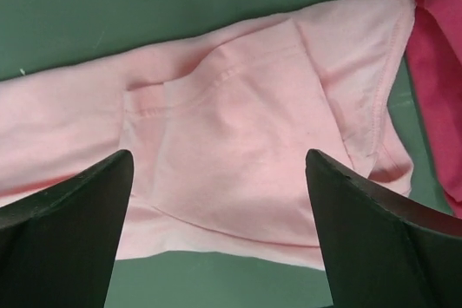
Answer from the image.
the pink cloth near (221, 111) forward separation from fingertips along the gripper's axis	7.7 cm
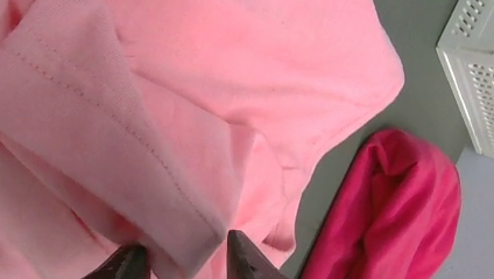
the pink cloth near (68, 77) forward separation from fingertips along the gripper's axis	2.3 cm
